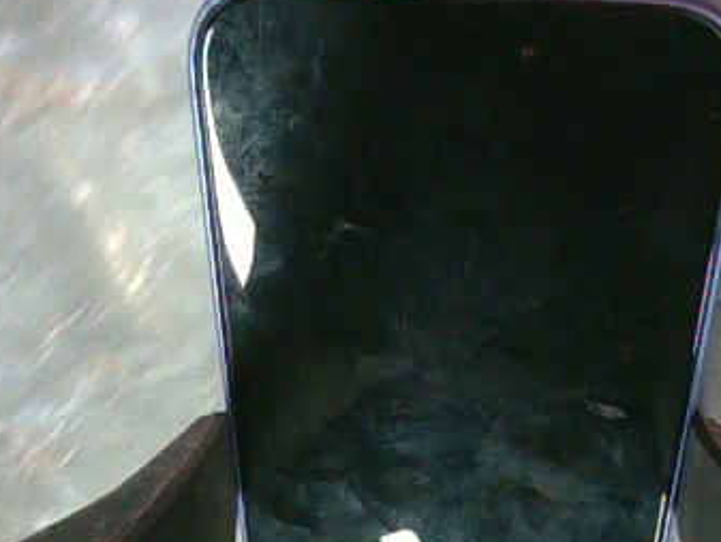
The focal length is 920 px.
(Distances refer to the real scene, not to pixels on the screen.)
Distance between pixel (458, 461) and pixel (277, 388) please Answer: 3.0 centimetres.
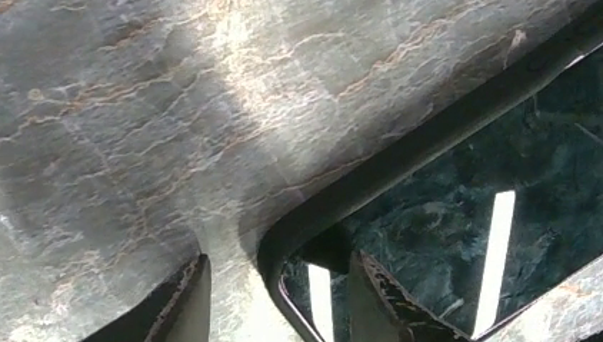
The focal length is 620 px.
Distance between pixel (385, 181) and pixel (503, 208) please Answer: 3.9 centimetres.
